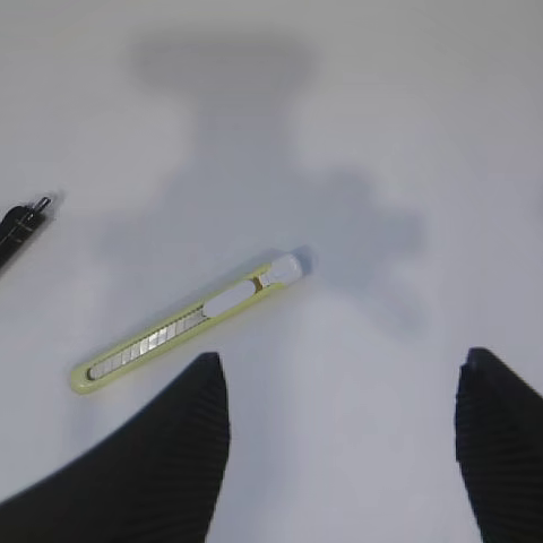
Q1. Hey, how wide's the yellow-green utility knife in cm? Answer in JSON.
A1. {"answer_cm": 1.4}

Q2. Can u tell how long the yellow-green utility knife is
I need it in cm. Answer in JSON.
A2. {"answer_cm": 12.8}

